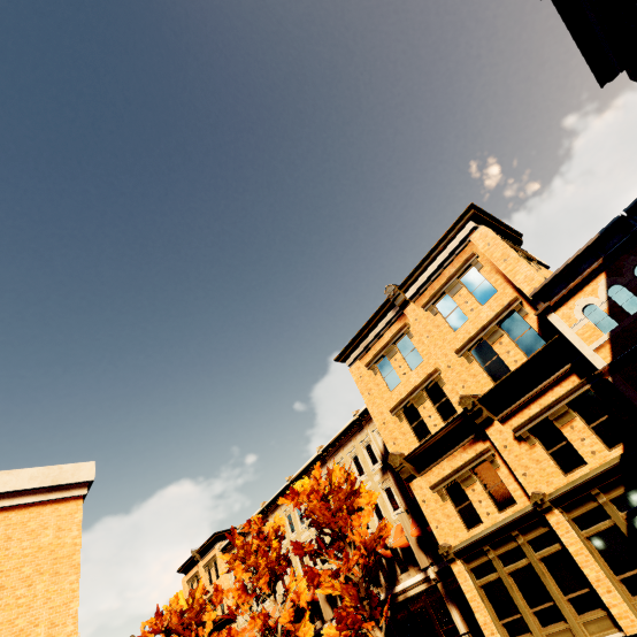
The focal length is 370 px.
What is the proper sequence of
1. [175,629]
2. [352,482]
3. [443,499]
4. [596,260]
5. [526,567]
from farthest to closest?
1. [175,629]
2. [352,482]
3. [443,499]
4. [526,567]
5. [596,260]

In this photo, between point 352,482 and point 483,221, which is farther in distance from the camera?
point 352,482

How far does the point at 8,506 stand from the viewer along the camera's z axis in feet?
37.0

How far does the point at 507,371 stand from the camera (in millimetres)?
15391

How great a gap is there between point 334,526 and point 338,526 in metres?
0.70

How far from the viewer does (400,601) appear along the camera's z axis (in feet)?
73.9

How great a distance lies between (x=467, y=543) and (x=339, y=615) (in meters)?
6.52

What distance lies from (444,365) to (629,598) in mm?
9562

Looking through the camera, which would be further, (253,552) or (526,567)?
(253,552)

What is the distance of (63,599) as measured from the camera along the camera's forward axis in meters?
10.6

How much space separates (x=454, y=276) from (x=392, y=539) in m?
17.3

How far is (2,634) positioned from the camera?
963cm

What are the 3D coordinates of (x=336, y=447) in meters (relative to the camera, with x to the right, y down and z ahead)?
(1.43, 9.84, 28.44)

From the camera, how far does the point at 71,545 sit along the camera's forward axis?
37.5 ft

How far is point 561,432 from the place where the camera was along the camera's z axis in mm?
13600

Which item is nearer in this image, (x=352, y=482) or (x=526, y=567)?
(x=526, y=567)

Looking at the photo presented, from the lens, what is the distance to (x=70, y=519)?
1182 centimetres

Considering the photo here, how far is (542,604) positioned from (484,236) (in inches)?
568

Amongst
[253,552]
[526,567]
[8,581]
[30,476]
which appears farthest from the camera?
[253,552]

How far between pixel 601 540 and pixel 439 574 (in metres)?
11.1

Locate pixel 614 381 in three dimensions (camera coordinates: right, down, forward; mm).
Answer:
(9699, 2047, 11740)

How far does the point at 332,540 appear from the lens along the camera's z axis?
62.8ft

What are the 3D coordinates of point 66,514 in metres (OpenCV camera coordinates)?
(-7.69, 5.98, 11.84)
